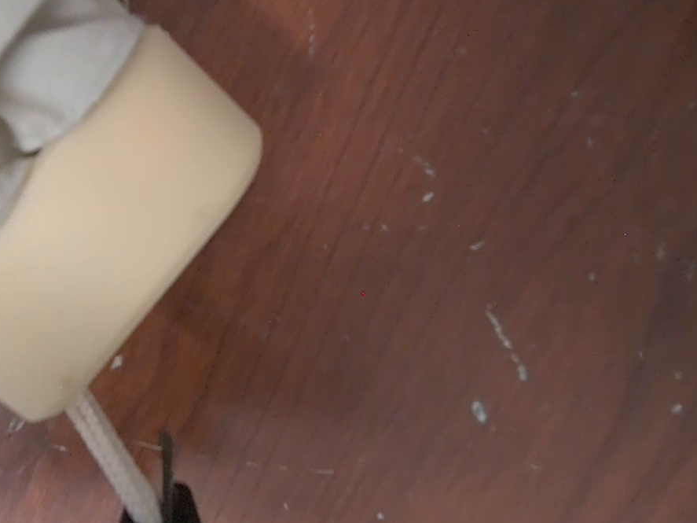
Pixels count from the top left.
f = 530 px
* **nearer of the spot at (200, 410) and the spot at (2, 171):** the spot at (2, 171)
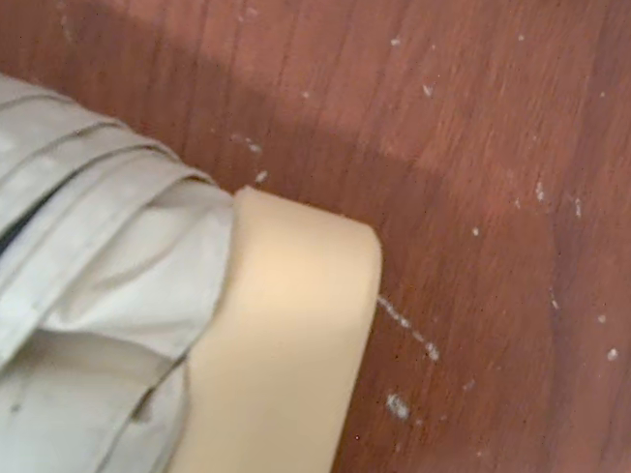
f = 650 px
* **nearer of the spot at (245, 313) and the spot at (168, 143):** the spot at (245, 313)
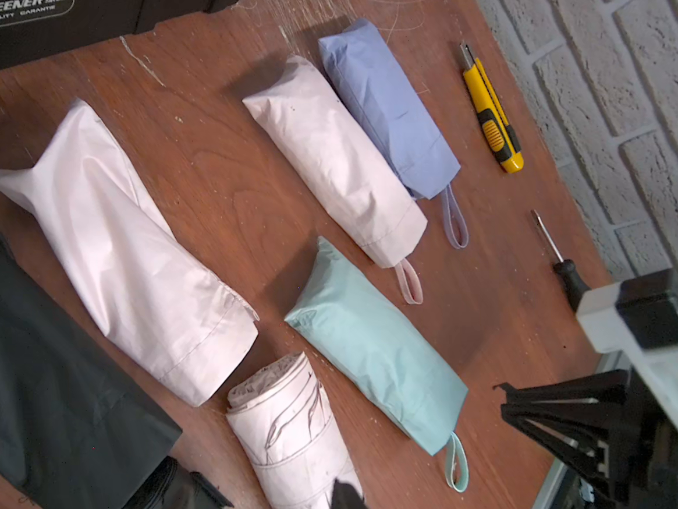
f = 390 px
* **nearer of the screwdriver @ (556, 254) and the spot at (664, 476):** the spot at (664, 476)
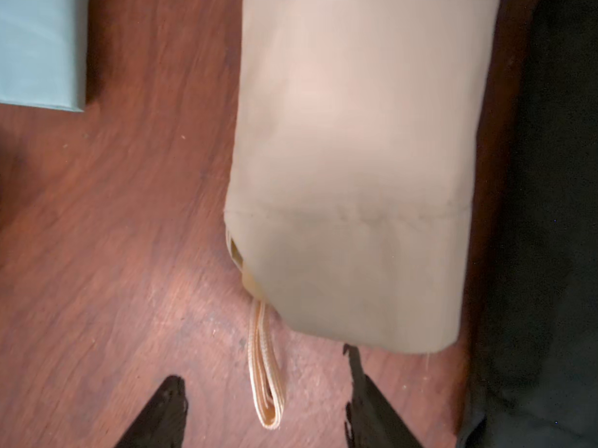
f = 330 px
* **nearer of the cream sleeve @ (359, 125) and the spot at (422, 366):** the cream sleeve @ (359, 125)
